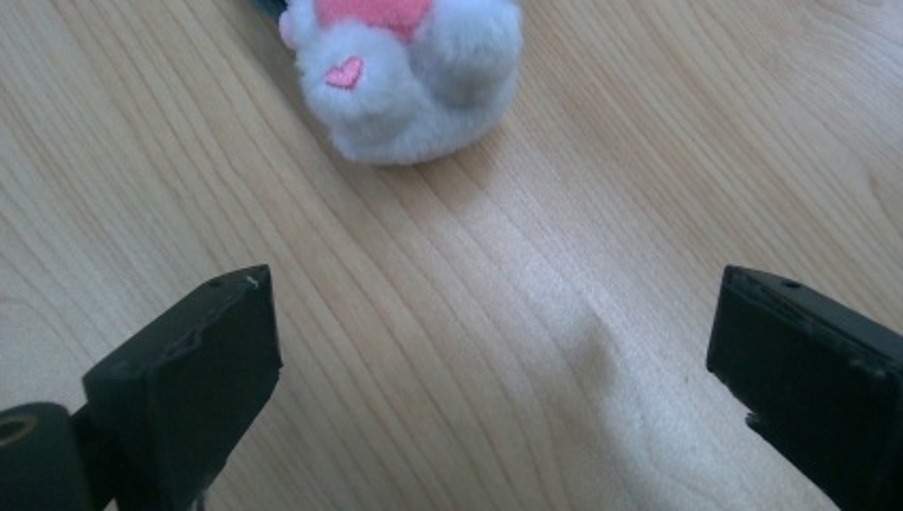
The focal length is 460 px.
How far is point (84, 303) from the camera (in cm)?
13.4
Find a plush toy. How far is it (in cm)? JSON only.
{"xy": [409, 60], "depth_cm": 10.1}
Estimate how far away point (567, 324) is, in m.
0.132
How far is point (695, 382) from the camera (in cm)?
12.9
